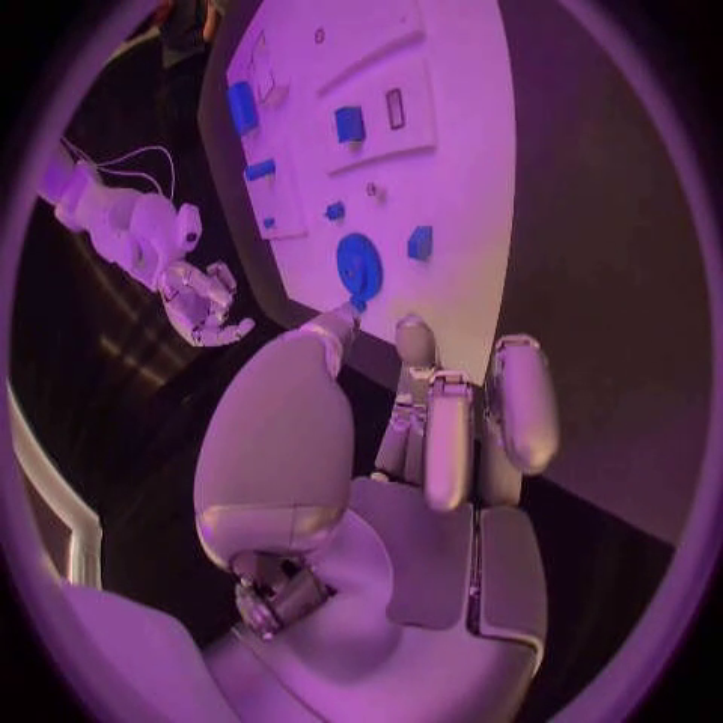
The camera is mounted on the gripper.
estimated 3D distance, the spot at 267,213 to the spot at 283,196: 7cm
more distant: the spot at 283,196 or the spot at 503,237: the spot at 283,196
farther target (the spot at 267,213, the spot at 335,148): the spot at 267,213
